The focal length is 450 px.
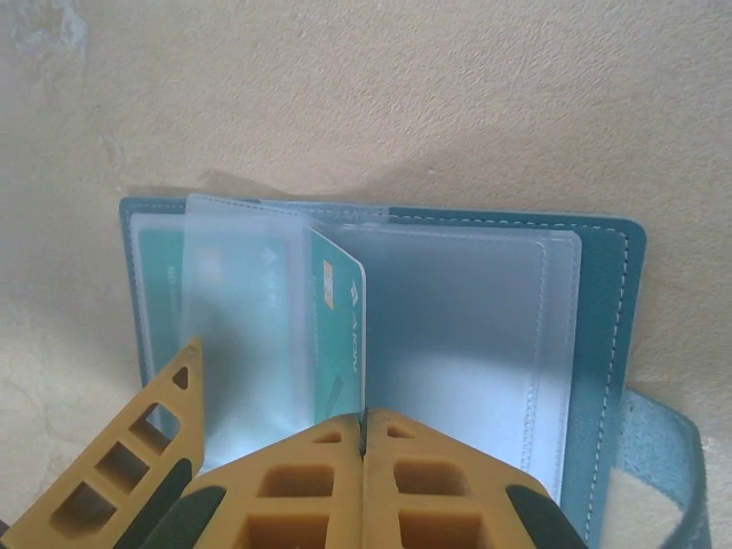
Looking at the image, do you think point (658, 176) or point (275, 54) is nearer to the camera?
point (658, 176)

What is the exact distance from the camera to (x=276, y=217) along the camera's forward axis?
134 mm

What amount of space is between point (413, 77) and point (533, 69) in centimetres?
2.8

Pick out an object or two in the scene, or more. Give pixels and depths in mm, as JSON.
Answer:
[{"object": "teal-green credit card", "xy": [340, 326], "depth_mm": 122}, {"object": "sleeves", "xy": [458, 333], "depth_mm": 122}]

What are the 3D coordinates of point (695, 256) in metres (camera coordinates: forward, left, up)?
(0.097, -0.072, 0.003)

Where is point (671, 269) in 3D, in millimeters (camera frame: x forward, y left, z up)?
(99, -68, 1)

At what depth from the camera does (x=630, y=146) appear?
0.097 meters

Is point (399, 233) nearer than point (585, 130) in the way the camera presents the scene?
No

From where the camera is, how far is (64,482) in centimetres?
10.2

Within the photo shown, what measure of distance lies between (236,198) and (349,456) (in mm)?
96

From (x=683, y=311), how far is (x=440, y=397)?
6.3 centimetres

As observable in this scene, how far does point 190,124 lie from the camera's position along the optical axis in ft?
0.473

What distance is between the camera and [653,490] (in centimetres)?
11.0

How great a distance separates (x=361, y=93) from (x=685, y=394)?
108 millimetres

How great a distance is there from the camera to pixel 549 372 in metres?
0.115

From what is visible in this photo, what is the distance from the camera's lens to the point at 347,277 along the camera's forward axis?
118 millimetres

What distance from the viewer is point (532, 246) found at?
0.110 m
